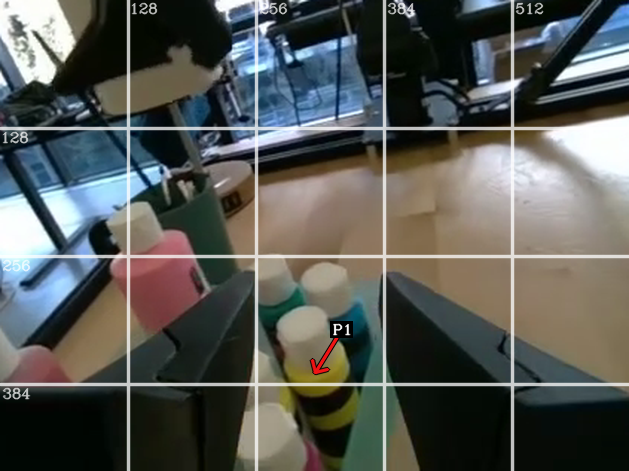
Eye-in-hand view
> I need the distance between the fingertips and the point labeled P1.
about 15.1 cm
